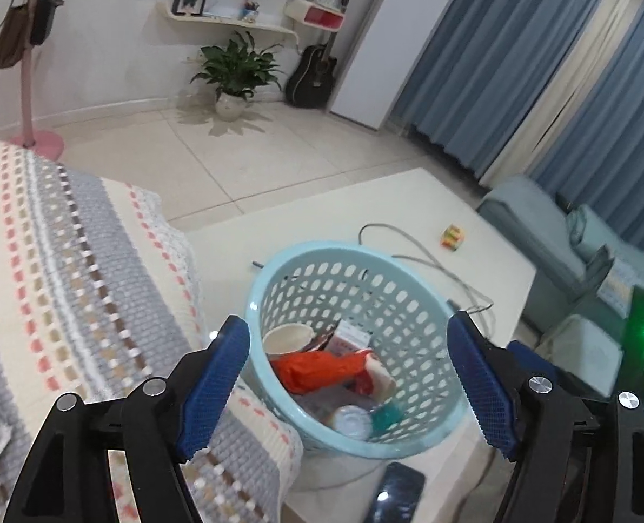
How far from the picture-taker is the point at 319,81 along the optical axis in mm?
2291

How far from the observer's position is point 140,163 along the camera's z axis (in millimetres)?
1321

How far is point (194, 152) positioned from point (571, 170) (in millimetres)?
2529

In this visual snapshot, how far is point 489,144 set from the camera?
2.264 meters

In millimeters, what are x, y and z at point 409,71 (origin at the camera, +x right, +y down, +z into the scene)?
(646, -1434, 2160)

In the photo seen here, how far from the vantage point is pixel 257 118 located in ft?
6.551

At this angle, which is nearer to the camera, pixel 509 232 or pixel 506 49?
pixel 509 232

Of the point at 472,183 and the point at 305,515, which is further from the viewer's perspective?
the point at 472,183

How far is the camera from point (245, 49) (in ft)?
5.225

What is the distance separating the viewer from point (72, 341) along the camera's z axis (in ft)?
0.474

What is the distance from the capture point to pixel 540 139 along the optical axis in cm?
197.0

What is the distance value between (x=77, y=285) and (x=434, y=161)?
2853 millimetres

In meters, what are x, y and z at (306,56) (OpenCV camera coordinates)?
(-0.138, -1.492, 2.105)

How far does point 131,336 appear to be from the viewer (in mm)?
164

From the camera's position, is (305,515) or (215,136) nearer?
(305,515)

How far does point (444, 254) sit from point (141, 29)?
1756 mm

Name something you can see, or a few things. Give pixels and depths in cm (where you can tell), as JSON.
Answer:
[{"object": "dark phone", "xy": [391, 507], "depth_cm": 42.4}, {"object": "striped blanket", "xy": [41, 266]}]

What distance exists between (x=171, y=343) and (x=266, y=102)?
7.810 ft
